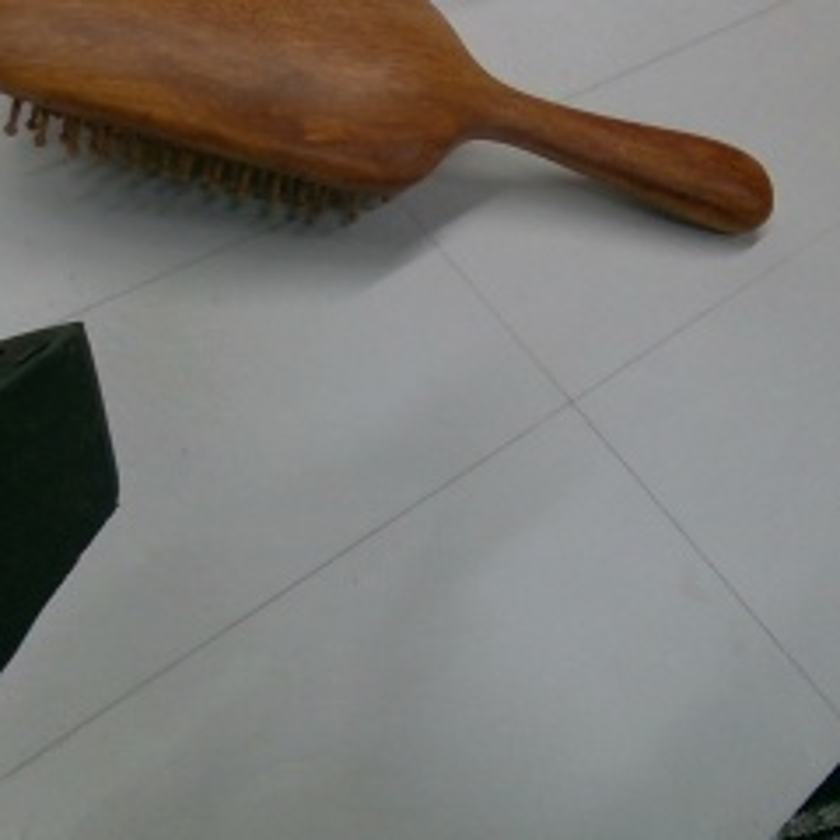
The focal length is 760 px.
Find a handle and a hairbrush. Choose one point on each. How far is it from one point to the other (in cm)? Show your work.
Handle: at (691, 176), depth ≈ 23.2 cm
Hairbrush: at (299, 103), depth ≈ 19.3 cm
Offset in the image plane ≈ 11.4 cm
Depth offset = 23.2 - 19.3 = 3.9 cm
Straight-line distance = √(offset in the image plane² + depth offset²) = √(11.4² + 3.9²) = 12.0 cm
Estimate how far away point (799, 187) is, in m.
0.265
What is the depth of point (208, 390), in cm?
19.6
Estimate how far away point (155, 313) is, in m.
0.203
